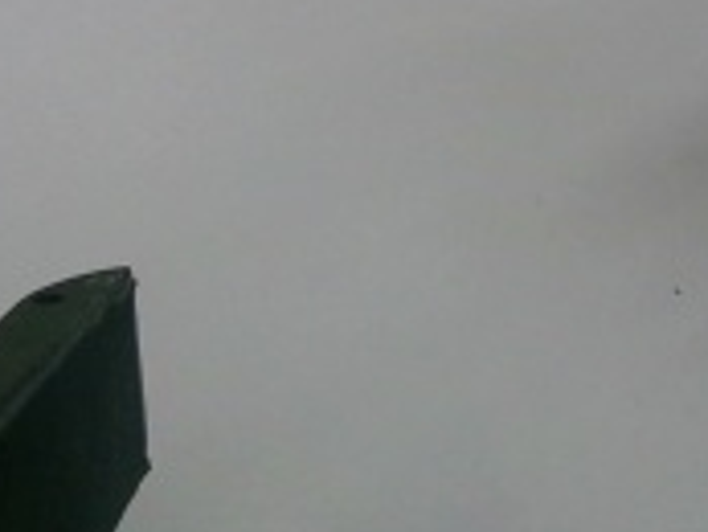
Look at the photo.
1. How far does pixel (x=697, y=415) lie from the point of view of this shot? Roughly is fine. Don't use digits.
twenty-six centimetres
2. For this image, determine the depth of pixel (x=198, y=444). Roughly is fine. Don't use digits.
twenty-three centimetres
3. nearer the camera? pixel (x=689, y=34) or pixel (x=161, y=161)
pixel (x=161, y=161)
